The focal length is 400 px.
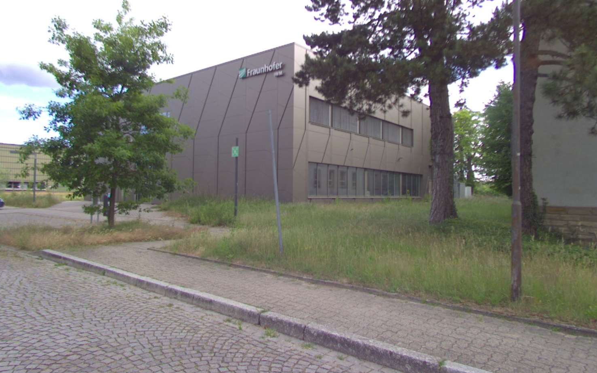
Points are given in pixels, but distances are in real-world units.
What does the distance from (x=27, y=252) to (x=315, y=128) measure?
18578 millimetres

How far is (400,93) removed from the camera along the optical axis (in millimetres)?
9915

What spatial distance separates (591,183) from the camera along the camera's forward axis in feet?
49.8

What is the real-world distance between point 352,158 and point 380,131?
545 cm

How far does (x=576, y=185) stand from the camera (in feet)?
51.0

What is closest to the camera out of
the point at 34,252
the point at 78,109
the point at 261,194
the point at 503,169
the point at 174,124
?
the point at 34,252

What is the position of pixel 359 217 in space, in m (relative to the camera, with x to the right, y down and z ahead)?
(2.65, 1.29, 17.78)

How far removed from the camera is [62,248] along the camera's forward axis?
30.4 ft

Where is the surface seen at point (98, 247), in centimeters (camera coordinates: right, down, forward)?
(-489, 146, 962)

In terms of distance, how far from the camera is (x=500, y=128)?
4622 cm

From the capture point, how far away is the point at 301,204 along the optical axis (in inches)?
891

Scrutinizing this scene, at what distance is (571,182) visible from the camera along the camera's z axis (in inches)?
615

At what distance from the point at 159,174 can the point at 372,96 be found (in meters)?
7.29

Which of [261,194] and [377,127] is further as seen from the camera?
[377,127]

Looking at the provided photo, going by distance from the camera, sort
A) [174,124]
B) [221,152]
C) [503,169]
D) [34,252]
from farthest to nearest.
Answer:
[503,169] > [221,152] > [174,124] > [34,252]

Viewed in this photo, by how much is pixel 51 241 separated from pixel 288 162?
1542 centimetres

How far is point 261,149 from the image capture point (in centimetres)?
2527

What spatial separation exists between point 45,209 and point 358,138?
75.3 feet

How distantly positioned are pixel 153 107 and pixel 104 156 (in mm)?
2098

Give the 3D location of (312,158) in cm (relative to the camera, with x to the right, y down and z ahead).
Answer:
(87, -171, 2516)

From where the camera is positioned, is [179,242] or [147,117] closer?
[179,242]

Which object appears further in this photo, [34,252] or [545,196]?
[545,196]

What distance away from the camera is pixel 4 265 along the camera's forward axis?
25.2 ft
